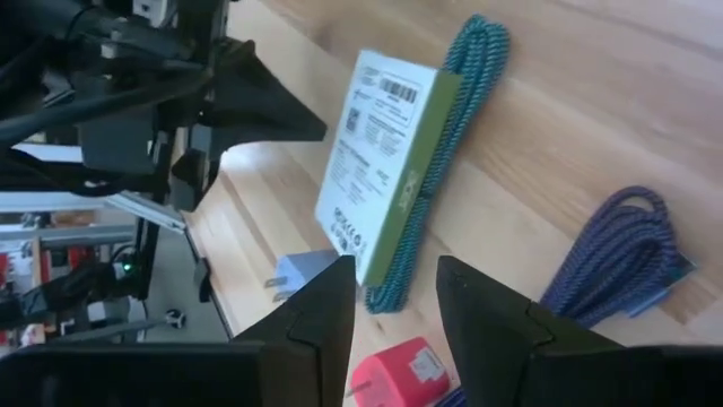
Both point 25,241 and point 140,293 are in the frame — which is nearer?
point 140,293

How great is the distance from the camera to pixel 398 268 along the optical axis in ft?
0.675

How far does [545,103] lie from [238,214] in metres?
0.323

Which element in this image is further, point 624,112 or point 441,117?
point 441,117

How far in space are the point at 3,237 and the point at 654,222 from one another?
5265 millimetres

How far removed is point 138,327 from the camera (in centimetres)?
332.0

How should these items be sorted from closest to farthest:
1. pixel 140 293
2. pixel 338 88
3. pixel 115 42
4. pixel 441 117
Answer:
pixel 441 117 → pixel 115 42 → pixel 338 88 → pixel 140 293

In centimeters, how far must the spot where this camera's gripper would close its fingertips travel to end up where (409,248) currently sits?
9.4

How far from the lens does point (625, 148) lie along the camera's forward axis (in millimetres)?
138

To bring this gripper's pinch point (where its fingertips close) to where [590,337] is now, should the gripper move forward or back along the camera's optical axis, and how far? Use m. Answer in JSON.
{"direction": "back", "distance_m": 0.048}

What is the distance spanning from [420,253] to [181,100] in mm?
170

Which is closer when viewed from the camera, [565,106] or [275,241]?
[565,106]

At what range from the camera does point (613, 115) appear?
14.0cm

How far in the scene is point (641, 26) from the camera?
0.133m

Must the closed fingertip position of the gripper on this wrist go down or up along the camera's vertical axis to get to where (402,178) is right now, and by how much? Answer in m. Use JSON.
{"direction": "up", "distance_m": 0.032}

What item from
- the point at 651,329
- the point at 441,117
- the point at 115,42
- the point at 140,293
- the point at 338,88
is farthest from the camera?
the point at 140,293

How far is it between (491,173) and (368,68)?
0.094 metres

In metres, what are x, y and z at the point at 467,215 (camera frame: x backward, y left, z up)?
(-0.189, -0.054, -0.005)

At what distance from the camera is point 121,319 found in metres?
3.472

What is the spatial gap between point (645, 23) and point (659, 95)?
27 millimetres

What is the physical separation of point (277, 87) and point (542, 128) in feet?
0.569

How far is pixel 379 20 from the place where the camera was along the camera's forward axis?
0.232 metres

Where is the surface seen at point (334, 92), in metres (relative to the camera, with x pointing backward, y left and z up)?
(-0.268, 0.021, 0.084)

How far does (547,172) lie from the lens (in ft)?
0.523

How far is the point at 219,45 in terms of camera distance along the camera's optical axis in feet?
0.730

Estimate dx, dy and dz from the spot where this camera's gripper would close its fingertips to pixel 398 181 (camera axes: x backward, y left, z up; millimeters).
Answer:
(-70, -7, 31)

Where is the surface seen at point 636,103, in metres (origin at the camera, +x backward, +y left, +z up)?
(-0.135, -0.102, 0.038)
